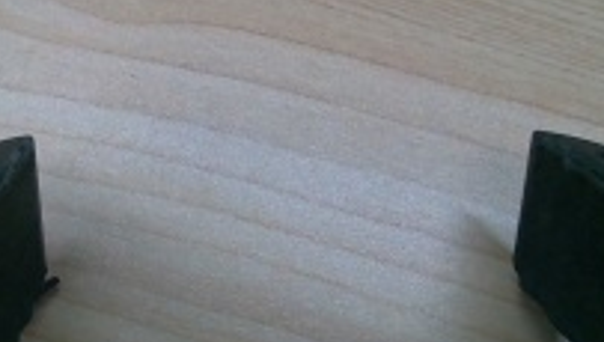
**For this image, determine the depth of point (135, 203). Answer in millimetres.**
107 millimetres

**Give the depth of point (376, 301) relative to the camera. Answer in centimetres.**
10.5 centimetres

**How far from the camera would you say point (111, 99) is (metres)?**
0.115 metres

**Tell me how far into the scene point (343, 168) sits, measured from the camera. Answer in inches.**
4.5 inches

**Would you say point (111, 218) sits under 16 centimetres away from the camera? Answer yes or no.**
yes

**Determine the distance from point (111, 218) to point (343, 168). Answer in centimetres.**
4.0 centimetres

